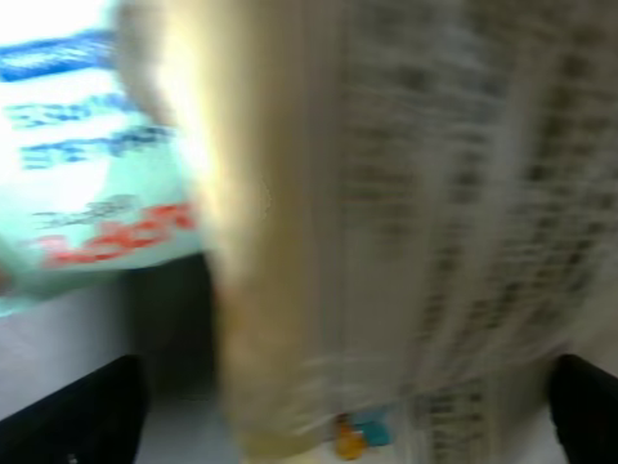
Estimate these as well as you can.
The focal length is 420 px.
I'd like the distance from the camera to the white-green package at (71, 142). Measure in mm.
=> 65 mm
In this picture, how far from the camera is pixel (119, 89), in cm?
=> 6.4 cm
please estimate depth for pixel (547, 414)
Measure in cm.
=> 9.6 cm
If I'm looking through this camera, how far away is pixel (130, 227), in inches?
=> 2.8 in
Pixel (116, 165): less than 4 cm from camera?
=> no
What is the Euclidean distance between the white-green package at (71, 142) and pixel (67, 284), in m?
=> 0.025 m
